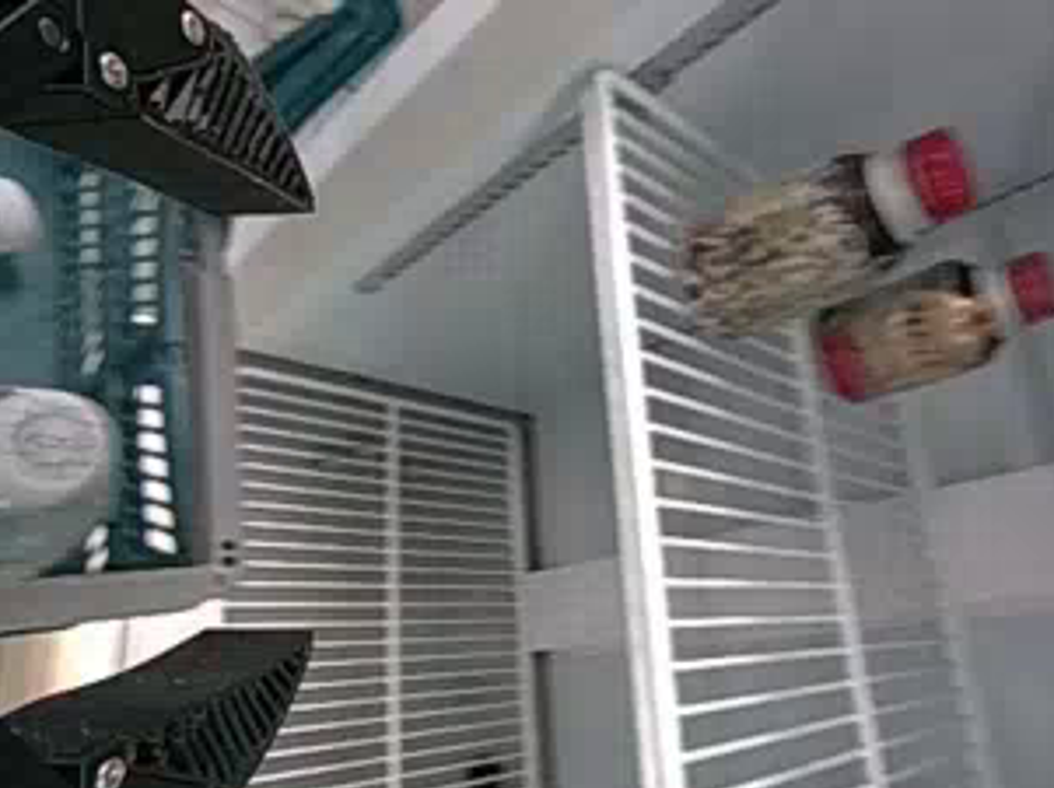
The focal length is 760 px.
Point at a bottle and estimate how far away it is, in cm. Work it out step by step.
Pixel: (922, 330)
Endpoints: (921, 270), (955, 373)
Span in pixels = √((955 − 921)² + (373 − 270)²) = 108 px
True span ≈ 6.1 cm
Distance from the camera = focal length × true span / span in pixels = 760 × 6.1 / 108 = 42.9 cm
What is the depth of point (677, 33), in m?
0.382
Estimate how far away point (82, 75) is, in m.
0.111
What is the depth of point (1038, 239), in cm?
54.8
